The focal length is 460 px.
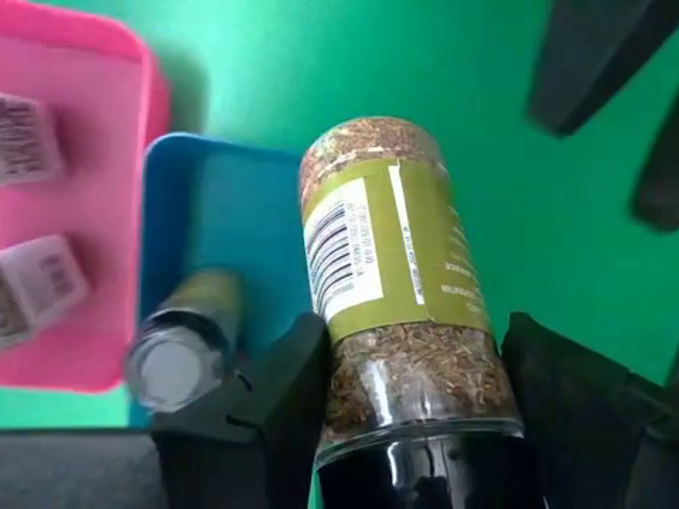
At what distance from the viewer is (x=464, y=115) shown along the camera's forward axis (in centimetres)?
29.7

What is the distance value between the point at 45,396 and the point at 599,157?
41.6 cm

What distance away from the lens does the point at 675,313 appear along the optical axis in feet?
1.15

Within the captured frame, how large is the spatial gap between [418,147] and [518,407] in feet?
0.22

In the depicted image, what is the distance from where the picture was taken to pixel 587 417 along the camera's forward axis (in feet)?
0.21

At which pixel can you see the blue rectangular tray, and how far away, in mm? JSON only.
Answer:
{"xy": [205, 212], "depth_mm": 293}

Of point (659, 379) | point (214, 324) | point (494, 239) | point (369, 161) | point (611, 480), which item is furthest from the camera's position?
point (659, 379)

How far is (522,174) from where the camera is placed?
311mm

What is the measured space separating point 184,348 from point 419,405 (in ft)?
0.49

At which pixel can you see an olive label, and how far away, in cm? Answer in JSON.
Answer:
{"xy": [402, 276], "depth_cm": 9.5}

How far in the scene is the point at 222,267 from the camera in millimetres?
305

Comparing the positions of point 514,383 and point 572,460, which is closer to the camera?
point 572,460

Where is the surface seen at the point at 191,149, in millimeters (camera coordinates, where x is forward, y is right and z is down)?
(253, -79, -57)

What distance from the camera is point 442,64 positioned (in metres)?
0.29

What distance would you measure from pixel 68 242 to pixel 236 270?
10.0 cm

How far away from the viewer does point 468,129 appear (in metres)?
0.30

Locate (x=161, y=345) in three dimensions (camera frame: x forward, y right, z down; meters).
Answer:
(0.204, -0.077, 0.040)

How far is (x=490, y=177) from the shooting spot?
309mm
